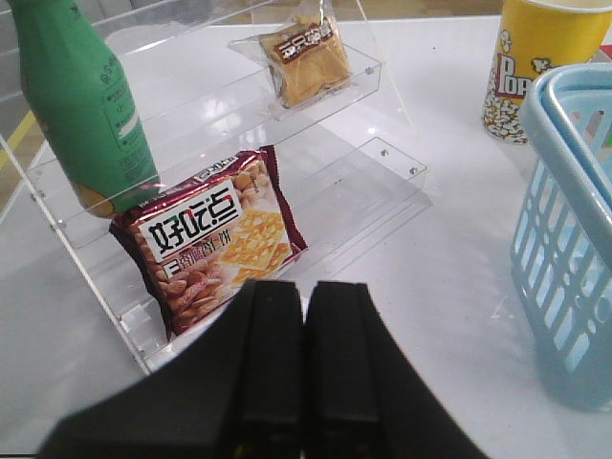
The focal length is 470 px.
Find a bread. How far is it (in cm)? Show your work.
Position in the image: (306, 59)
Edges: (283, 27), (323, 93)
Apparent size = √((323 − 283)² + (93 − 27)²) = 77 px
True size ≈ 7.2 cm
Distance = focal length × true size ÷ apparent size = 470 × 7.2 ÷ 77 = 43.9 cm
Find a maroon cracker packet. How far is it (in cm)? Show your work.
Position in the image: (215, 234)
Edges: (143, 278), (285, 201)
Apparent size = √((285 − 143)² + (278 − 201)²) = 162 px
True size ≈ 13.6 cm
Distance = focal length × true size ÷ apparent size = 470 × 13.6 ÷ 162 = 39.5 cm
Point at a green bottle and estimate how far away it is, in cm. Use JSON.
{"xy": [87, 106], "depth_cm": 31.0}
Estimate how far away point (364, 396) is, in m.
0.075
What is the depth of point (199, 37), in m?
0.825
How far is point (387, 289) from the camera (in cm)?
44.7
